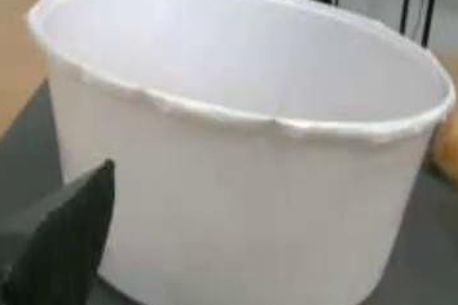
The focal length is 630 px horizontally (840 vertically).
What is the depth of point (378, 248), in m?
0.335
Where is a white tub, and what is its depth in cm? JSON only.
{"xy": [243, 202], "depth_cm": 27.9}
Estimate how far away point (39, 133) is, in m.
0.453
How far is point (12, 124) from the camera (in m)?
0.458
